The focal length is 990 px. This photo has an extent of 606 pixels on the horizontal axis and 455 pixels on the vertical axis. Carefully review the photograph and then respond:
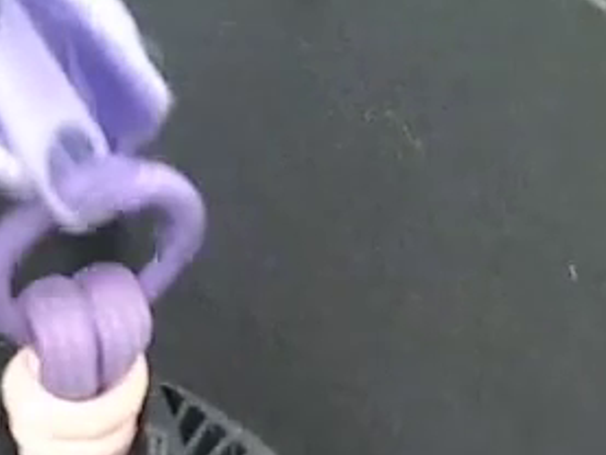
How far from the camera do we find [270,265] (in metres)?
0.277

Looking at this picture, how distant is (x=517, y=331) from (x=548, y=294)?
0.018m

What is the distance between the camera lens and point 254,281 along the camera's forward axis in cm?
27.3

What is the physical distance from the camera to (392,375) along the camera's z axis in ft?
0.905

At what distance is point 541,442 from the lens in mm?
283

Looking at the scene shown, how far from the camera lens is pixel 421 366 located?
0.281 metres

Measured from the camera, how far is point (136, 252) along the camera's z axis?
0.258 metres

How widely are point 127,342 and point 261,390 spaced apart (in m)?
0.139

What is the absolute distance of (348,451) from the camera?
10.26 inches

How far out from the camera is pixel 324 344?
272 millimetres

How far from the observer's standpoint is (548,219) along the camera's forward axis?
0.319m

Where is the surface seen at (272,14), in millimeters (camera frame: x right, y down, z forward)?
(-10, -67, 318)

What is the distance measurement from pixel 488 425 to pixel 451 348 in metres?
0.023

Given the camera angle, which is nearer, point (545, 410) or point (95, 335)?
point (95, 335)

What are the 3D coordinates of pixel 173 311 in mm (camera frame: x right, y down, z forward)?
(-34, 22, 259)

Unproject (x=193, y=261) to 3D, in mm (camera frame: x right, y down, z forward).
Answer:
(-29, 9, 269)

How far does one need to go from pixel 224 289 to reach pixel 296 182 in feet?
0.142

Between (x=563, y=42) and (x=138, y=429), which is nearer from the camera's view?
(x=138, y=429)

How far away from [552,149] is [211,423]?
23.6cm

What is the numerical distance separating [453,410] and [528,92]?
0.382 ft
